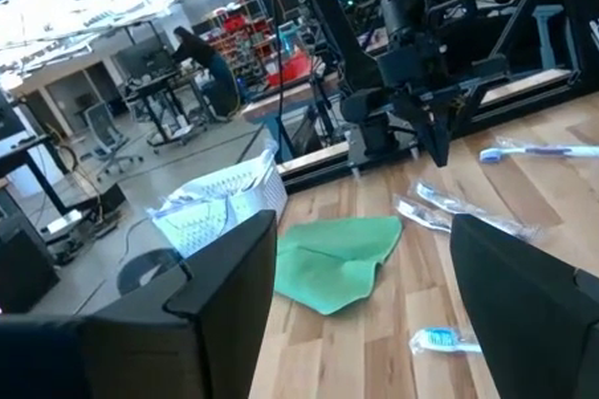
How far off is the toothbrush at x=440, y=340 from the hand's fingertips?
287 mm
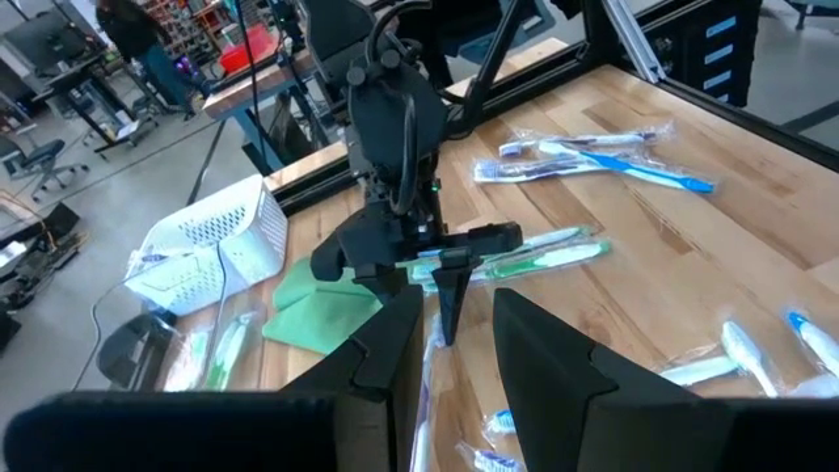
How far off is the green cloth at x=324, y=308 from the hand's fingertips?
366 mm
